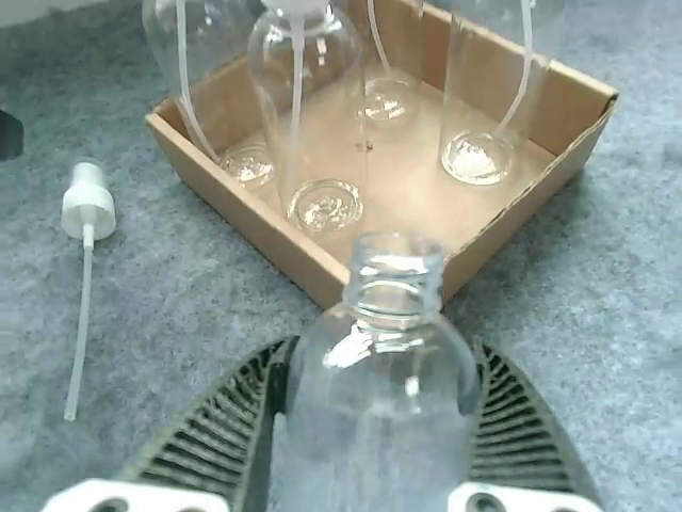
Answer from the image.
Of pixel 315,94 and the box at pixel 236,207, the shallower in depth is pixel 315,94.
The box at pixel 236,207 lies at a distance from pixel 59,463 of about 0.119 m.
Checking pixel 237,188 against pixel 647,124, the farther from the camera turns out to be pixel 647,124.
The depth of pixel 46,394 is 0.197 m.
